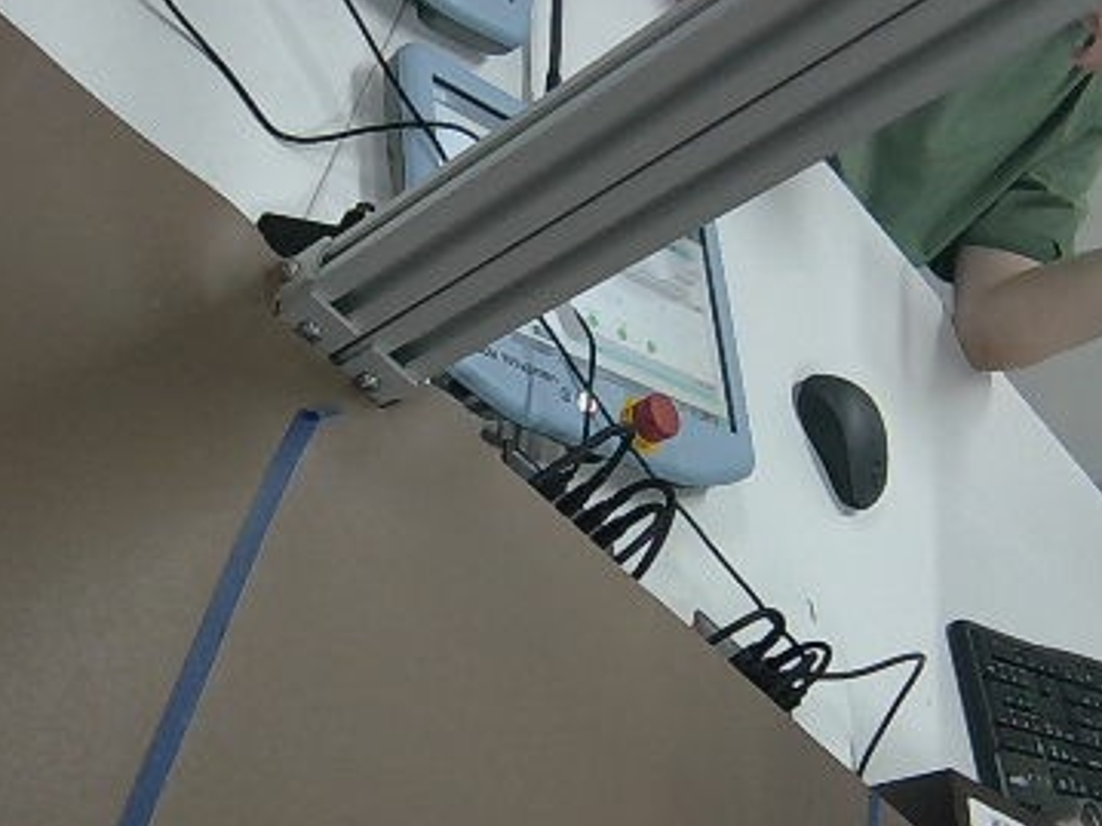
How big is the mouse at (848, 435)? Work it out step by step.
Actual span ≈ 10.3 cm
Edges: (819, 375), (879, 496)
Span in the image = √((879 − 819)² + (496 − 375)²) = 135 px
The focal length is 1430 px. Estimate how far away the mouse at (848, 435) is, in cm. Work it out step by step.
Distance from the camera = focal length × actual span / span in the image = 1430 × 10.3 / 135 = 109.1 cm
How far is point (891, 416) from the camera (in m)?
1.192
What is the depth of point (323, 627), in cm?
52.8
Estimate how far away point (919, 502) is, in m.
1.175
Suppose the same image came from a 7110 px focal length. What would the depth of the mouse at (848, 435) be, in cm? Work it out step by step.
Distance from the camera = focal length × actual span / span in the image = 7110 × 10.3 / 135 = 542.5 cm
